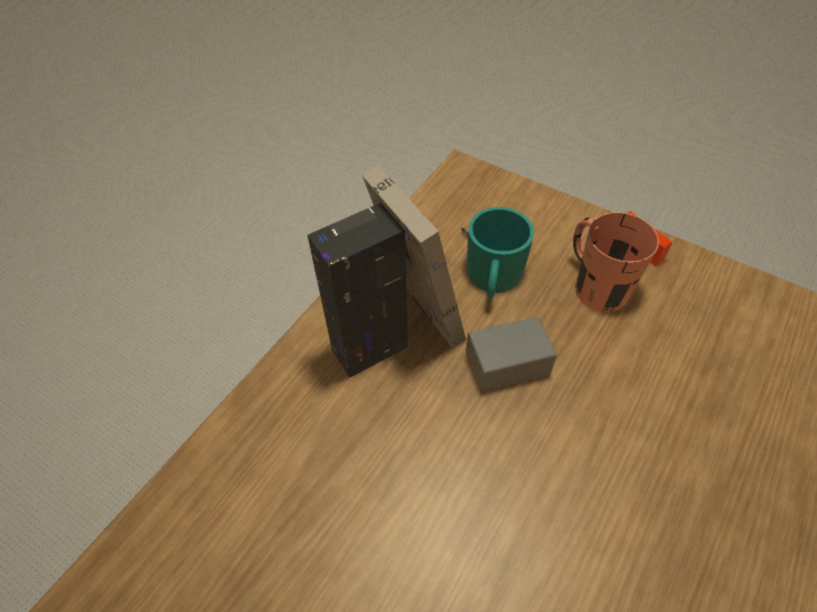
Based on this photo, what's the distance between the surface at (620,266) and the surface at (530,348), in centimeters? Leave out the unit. 14.4
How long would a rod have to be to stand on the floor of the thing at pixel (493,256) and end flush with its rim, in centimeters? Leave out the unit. 7.8
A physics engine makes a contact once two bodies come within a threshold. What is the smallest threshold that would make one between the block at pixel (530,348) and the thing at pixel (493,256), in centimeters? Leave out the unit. 5.0
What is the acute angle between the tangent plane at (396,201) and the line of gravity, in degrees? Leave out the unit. 77
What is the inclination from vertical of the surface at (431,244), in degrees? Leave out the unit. 1
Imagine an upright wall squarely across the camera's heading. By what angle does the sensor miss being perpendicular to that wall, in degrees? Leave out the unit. 37
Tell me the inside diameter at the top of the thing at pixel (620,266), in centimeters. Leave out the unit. 8.0
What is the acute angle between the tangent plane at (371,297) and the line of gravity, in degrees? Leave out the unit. 0
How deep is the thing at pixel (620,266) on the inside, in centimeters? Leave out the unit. 10.4
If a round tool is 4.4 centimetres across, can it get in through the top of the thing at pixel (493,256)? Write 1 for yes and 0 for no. 1
